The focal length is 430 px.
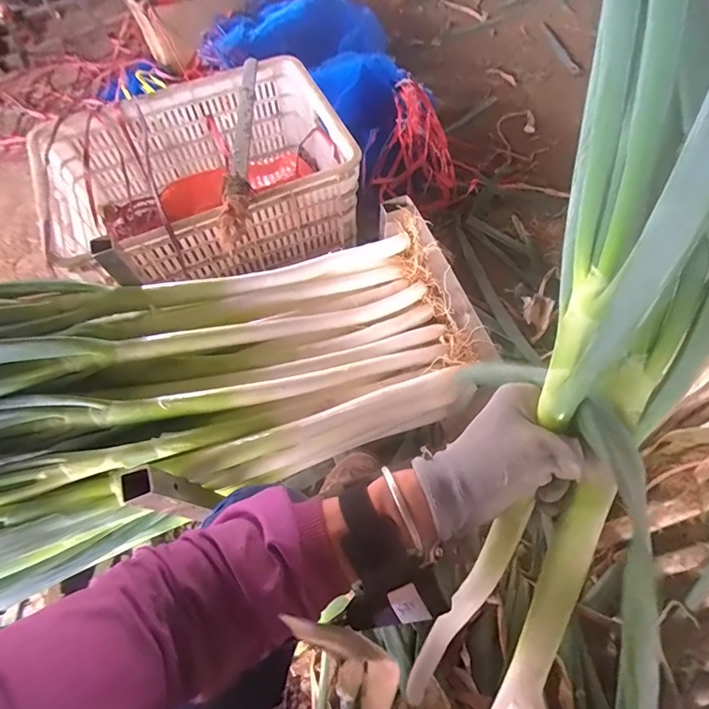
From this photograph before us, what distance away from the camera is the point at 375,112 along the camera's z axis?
1.035 meters

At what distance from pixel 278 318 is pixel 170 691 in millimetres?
392

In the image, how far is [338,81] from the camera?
102.7 centimetres

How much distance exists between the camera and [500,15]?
1456 millimetres

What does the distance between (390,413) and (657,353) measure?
29.5 centimetres

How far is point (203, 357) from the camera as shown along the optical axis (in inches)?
19.97

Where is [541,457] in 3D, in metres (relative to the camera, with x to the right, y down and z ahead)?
(0.118, 0.065, 0.273)

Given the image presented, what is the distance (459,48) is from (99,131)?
1.111 metres

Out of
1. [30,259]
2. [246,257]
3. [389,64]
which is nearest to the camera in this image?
[246,257]

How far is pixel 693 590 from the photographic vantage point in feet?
1.956

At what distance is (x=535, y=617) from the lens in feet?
0.977

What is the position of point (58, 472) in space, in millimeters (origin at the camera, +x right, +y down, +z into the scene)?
(-268, 107, 393)

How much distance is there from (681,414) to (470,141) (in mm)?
972

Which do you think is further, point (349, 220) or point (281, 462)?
point (349, 220)

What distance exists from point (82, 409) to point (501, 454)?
38.9 centimetres

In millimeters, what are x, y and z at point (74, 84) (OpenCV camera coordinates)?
(-767, -738, 1190)

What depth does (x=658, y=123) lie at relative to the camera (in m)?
0.231

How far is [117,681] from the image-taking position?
209mm

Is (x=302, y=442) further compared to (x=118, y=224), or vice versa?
(x=118, y=224)

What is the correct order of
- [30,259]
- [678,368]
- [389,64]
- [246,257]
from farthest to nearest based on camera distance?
[389,64] → [30,259] → [246,257] → [678,368]

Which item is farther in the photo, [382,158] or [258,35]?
[258,35]

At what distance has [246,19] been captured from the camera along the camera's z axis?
1233 millimetres

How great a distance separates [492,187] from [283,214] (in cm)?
54.5
